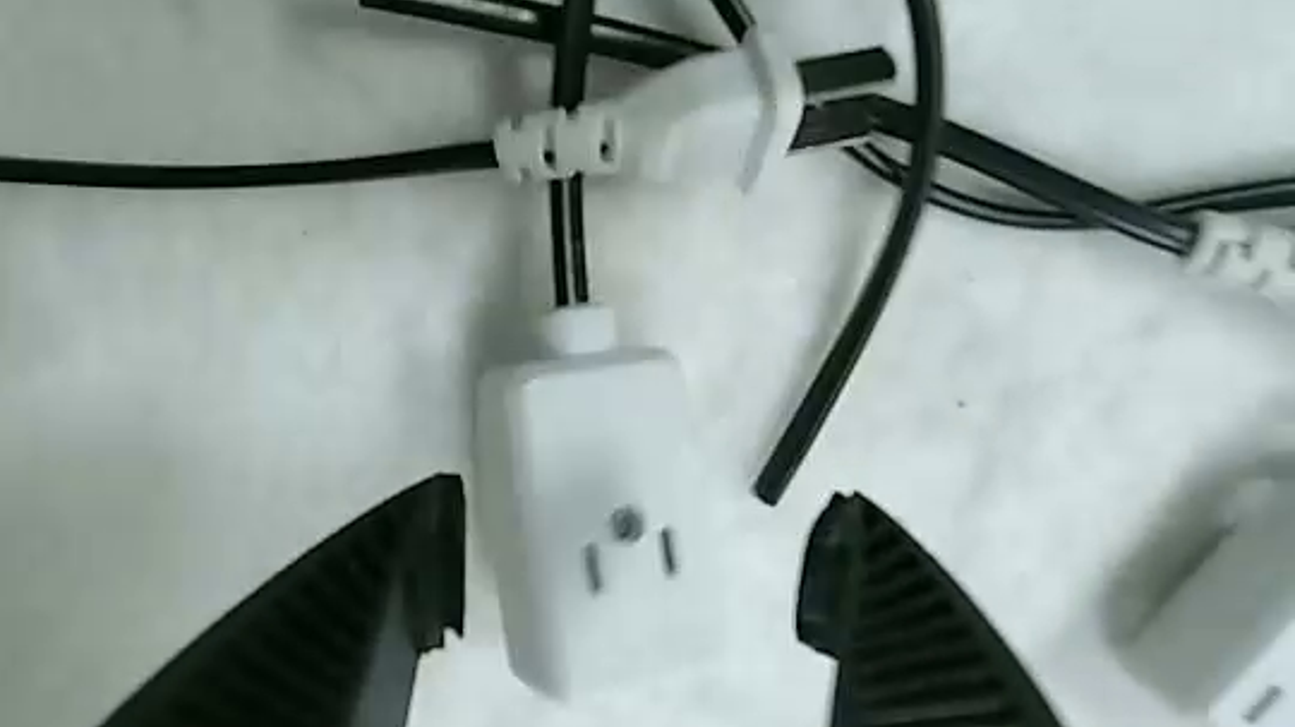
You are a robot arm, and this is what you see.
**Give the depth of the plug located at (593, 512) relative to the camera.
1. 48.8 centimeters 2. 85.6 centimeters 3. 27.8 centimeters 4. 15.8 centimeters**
4

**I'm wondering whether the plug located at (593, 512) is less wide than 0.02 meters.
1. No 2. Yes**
1

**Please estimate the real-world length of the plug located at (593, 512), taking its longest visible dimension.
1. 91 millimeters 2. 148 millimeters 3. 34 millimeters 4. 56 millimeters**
4

